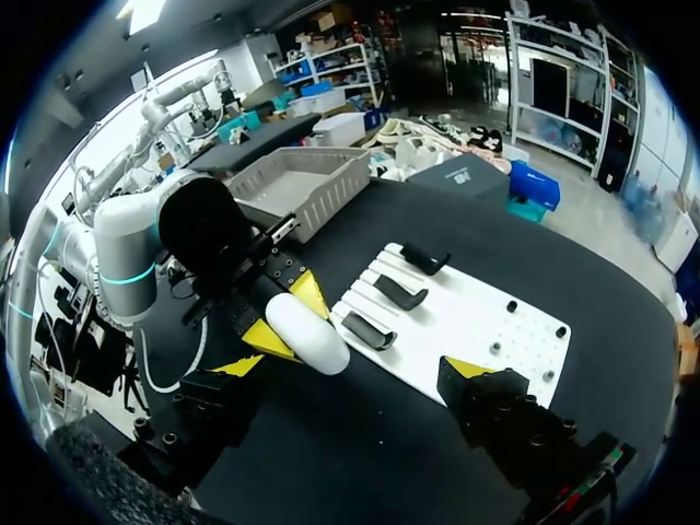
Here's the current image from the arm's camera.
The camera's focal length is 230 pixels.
What is the depth value of the white board at (481,322)?
1. 91.3 cm
2. 12.4 cm
3. 46.9 cm
4. 24.1 cm
-> 4
Judging from the image, how far is the white board at (481,322) from the case at (307,334)?
1. 21.9 cm
2. 38.3 cm
-> 1
Find the real distance, not the image one, between the surface at (172,345) and the surface at (387,453).
1. 15.5 cm
2. 70.9 cm
3. 25.7 cm
4. 42.7 cm
-> 4
Compared with the surface at (372,144), is the case at (307,334) farther from the camera?
1. No
2. Yes
-> 1
I want to know how far the surface at (341,374) is from the camera.
1. 25.4 cm
2. 54.4 cm
3. 116.5 cm
-> 1
